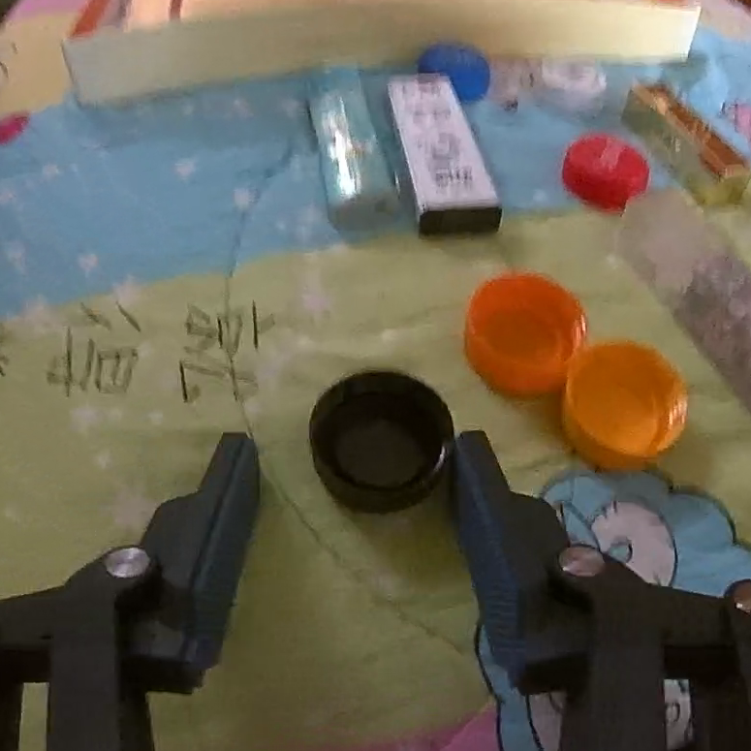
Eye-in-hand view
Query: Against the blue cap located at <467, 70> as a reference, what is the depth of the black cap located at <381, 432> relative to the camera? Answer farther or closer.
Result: closer
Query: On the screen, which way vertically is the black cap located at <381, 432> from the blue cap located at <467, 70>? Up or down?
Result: down
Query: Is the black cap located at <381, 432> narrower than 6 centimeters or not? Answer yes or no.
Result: yes
